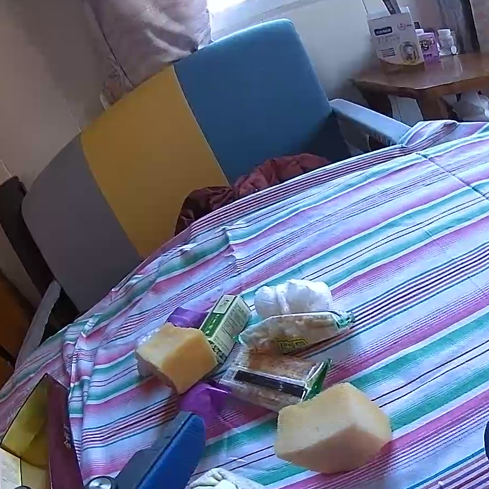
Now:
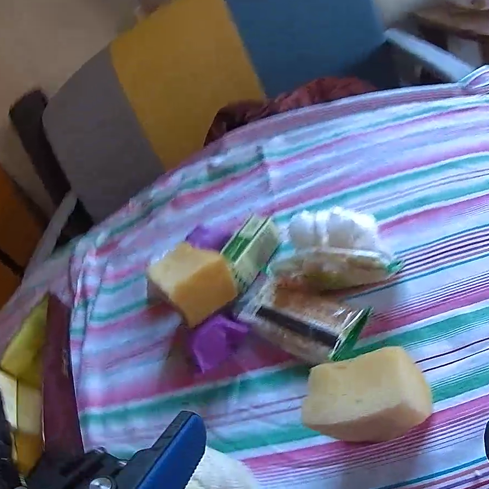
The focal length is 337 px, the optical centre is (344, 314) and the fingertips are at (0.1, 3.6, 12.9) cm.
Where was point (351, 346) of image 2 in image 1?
[315, 394]
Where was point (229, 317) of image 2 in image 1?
[211, 384]
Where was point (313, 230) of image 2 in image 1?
[275, 301]
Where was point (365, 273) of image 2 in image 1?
[321, 331]
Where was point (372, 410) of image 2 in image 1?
[328, 434]
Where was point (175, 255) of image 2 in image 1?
[160, 334]
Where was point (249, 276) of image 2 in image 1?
[225, 348]
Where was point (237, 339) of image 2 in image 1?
[221, 401]
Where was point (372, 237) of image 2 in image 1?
[326, 300]
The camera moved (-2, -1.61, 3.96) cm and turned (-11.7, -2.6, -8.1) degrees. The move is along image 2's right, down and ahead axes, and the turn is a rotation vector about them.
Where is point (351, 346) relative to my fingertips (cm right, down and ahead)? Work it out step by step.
Match in image 1: (315, 394)
Lens distortion: small
Without the rotation = (315, 394) rotated by (11.7, 2.6, 8.1) degrees = (325, 320)
Parallax in x = 325 − 351 = -26 px
Pixels from centre = 325 − 344 = -19 px
Depth = (focal length × move right − pixels from centre × move ahead) ÷ parallax = (337 × (-2) − (-19) × 3.96) ÷ (-26) = (-674 − (-75.24)) ÷ (-26) = -598.76 ÷ (-26) = 23.0 cm
Right of the camera = (x − centre x) × depth ÷ focal length = (351 − 344) × 23.0 ÷ 337 = 0.5 cm
Down from the camera = (y − centre y) × depth ÷ focal length = (346 − 314) × 23.0 ÷ 337 = 2.2 cm
From the fingertips = (right, down, depth) − fingertips = (0.5, 2.2, 23.0) − (0.1, 3.6, 12.9) = (0.4, -1.4, 10.1) cm
Would closing now pinch that exact spot? no
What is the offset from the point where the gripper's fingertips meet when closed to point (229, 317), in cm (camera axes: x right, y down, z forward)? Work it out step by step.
Match in image 1: (211, 384)
Lens distortion: too large to triangulate
Depth ≈ 26.2 cm
Right of the camera ≈ -9.4 cm
Down from the camera ≈ 0.2 cm
From the fingertips = (right, down, depth) − fingertips = (-9.4, 0.2, 26.2) − (0.1, 3.6, 12.9) = (-9.5, -3.4, 13.3) cm
Would closing now pinch that exact spot? no
